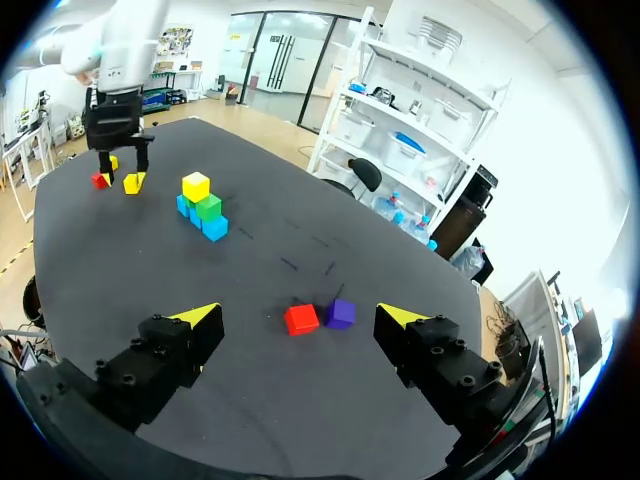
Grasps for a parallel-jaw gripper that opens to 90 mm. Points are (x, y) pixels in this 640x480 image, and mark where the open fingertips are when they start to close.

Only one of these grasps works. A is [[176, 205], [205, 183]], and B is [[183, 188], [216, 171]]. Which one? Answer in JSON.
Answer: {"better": "A", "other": "slips"}

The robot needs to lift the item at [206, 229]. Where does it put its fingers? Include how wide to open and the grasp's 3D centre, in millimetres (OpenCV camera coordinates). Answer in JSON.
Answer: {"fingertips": [[180, 194], [224, 198]], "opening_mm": 72, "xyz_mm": [-157, -55, 290]}

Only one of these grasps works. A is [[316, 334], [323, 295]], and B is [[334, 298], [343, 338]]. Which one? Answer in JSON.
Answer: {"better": "B", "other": "blocked"}

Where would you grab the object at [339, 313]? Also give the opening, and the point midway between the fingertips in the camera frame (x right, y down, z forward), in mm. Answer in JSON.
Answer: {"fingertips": [[332, 342], [340, 295]], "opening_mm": 77, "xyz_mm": [43, 118, 275]}

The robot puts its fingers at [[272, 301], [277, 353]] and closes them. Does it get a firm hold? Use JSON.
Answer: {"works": false, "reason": "misses"}

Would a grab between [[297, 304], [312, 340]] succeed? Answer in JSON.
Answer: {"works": true}

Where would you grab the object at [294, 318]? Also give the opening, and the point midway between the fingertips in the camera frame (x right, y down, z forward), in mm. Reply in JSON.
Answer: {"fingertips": [[289, 303], [309, 344]], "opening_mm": 63, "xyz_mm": [-8, 117, 253]}

